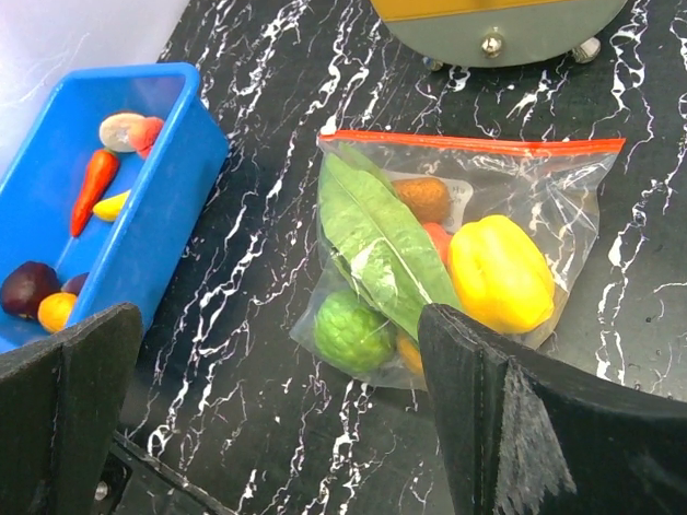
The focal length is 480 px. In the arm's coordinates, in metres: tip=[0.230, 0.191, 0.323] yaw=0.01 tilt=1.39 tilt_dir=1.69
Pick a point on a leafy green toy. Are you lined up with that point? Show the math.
Leafy green toy: pixel (353, 334)
Spot straight below the gripper: (466, 428)
Gap right in the image ≈ -0.063 m
Gap up in the image ≈ 0.069 m
Image right, in the arm's axes = (cos(yaw), sin(yaw)) = (cos(0.01), sin(0.01)) = (1.000, 0.010)
Image up, in the arm's axes = (-sin(yaw), cos(yaw)) = (-0.010, 1.000)
Move = gap right × image right + gap up × image up = -0.063 × (1.000, 0.010) + 0.069 × (-0.010, 1.000) = (-0.064, 0.068) m
Target = tip + move = (0.230, 0.191) + (-0.064, 0.068) = (0.166, 0.259) m
Length of the move = √((-0.064)² + 0.068²) = 0.093 m
Lined up (within 0.02 m)? 0.093 ≥ 0.02, so no
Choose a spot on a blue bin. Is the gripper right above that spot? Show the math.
Blue bin: pixel (125, 252)
Spot straight below the gripper: (466, 428)
Gap right in the image ≈ -0.313 m
Gap up in the image ≈ 0.193 m
Image right, in the arm's axes = (cos(yaw), sin(yaw)) = (cos(0.01), sin(0.01)) = (1.000, 0.010)
Image up, in the arm's axes = (-sin(yaw), cos(yaw)) = (-0.010, 1.000)
Move = gap right × image right + gap up × image up = -0.313 × (1.000, 0.010) + 0.193 × (-0.010, 1.000) = (-0.315, 0.190) m
Target = tip + move = (0.230, 0.191) + (-0.315, 0.190) = (-0.085, 0.381) m
Length of the move = √((-0.315)² + 0.190²) = 0.368 m
Lined up (within 0.02 m)? 0.368 ≥ 0.02, so no
